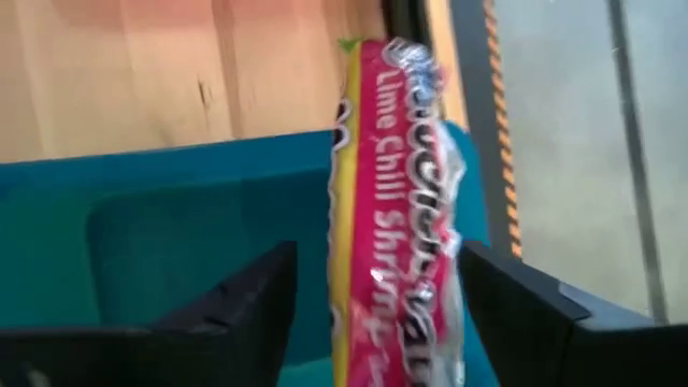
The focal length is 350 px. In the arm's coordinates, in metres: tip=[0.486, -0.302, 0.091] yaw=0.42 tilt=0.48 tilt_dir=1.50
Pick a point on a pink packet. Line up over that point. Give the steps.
Pink packet: pixel (392, 216)
Spot straight below the gripper: (384, 252)
Gap right in the picture ≈ -0.005 m (as if seen from straight overhead; perspective puts the point's pixel right of the landing spot)
Gap up in the picture ≈ 0.011 m
Picture right, in the arm's axes = (cos(yaw), sin(yaw)) = (cos(0.42), sin(0.42)) = (0.913, 0.408)
Picture up, in the arm's axes = (-sin(yaw), cos(yaw)) = (-0.408, 0.913)
Move = gap right × picture right + gap up × picture up = -0.005 × (0.913, 0.408) + 0.011 × (-0.408, 0.913) = (-0.009, 0.008) m
Target = tip + move = (0.486, -0.302) + (-0.009, 0.008) = (0.477, -0.294) m
Length of the move = √((-0.009)² + 0.008²) = 0.012 m
Already lined up (within 0.02 m)? 0.012 < 0.02, so yes
